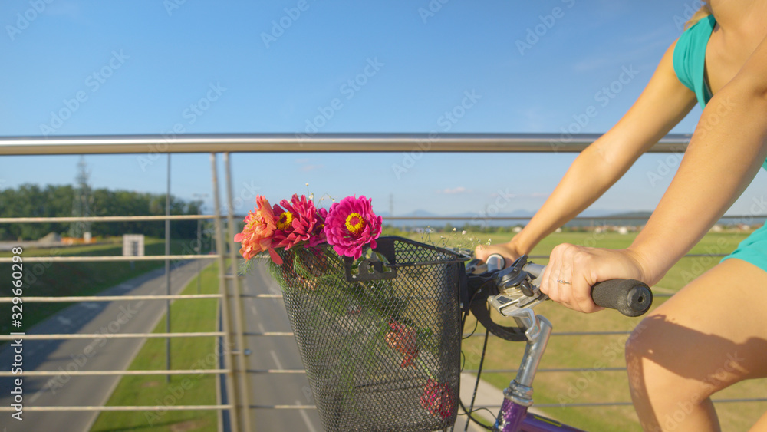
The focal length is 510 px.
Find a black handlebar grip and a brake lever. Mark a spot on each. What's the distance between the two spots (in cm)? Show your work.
Black handlebar grip: at (623, 296), depth ~ 49.2 cm
Brake lever: at (517, 288), depth ~ 64.4 cm
Gap across the image ~ 6.5 cm
Depth gap = 64.4 - 49.2 = 15.2 cm
Total distance = sqrt(gap across the image**2 + depth gap**2) = sqrt(6.5**2 + 15.2**2) = 16.5 cm
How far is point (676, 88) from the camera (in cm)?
81.5
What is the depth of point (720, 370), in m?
0.624
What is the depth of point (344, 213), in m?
0.619
